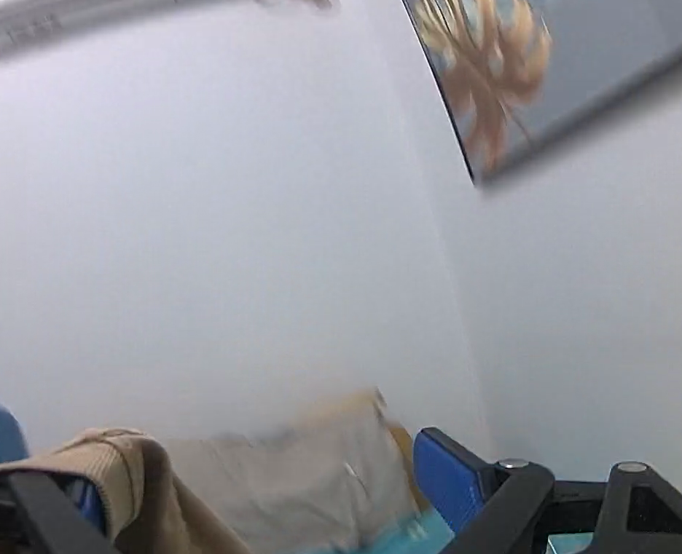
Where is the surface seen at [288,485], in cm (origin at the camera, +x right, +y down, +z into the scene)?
(-11.9, 49.5, 122.1)

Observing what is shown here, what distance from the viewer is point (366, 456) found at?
1.287m

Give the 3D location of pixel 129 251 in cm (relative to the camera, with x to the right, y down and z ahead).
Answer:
(-58.7, -7.6, 143.1)

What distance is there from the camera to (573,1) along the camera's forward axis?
0.815 m

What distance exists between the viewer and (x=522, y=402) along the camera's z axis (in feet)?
4.443

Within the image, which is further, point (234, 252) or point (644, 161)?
point (234, 252)

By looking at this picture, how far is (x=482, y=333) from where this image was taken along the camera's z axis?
4.906 feet

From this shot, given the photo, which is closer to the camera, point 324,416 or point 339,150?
point 324,416

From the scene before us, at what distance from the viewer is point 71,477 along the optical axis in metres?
0.086

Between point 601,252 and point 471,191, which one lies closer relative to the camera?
point 601,252

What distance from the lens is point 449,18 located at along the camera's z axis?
1.209 meters

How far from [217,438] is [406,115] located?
1098mm

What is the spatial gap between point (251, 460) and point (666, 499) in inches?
50.94

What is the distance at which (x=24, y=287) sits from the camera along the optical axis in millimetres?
1358

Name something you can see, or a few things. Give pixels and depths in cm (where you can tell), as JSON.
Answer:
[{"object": "tan garment", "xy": [133, 477]}, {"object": "grey pillow", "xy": [301, 483], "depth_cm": 122.6}]

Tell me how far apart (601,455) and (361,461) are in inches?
22.73

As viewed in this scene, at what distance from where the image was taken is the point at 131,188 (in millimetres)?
1458

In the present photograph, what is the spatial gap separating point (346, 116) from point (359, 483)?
1053 millimetres
